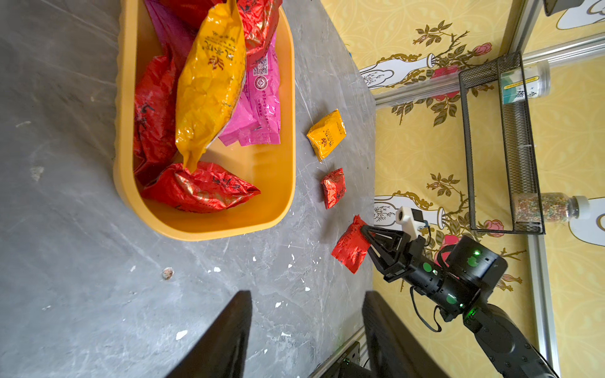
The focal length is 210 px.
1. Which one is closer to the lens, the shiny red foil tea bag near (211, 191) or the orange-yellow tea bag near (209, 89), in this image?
The orange-yellow tea bag
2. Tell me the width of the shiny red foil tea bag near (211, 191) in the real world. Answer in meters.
0.042 m
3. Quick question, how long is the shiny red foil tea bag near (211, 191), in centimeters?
9.0 cm
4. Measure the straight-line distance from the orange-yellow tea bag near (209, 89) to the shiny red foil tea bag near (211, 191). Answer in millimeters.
79 mm
